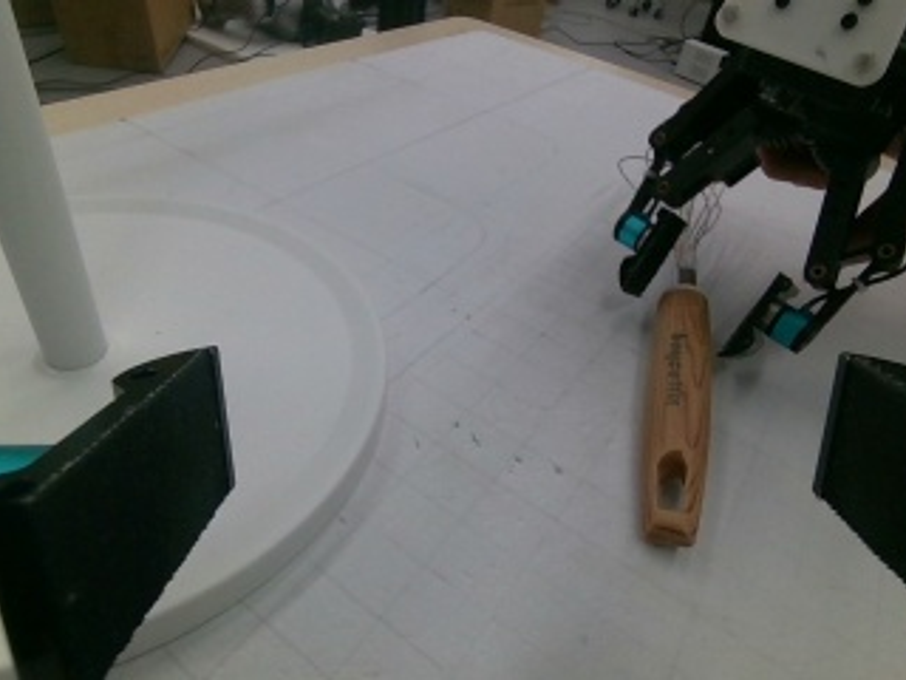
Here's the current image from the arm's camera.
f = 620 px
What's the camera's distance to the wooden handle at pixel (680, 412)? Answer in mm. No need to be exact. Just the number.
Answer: 218
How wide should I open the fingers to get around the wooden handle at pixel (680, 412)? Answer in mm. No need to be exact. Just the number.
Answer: 24
